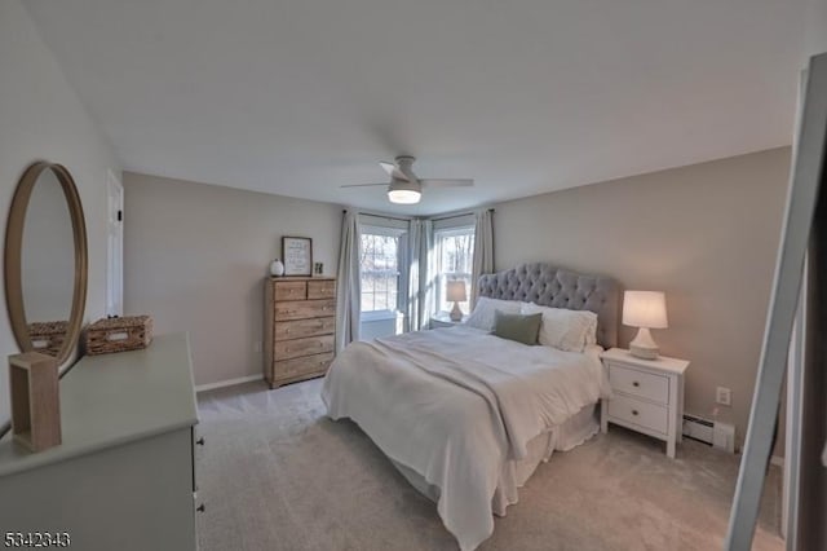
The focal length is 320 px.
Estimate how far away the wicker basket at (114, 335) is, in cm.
188.9
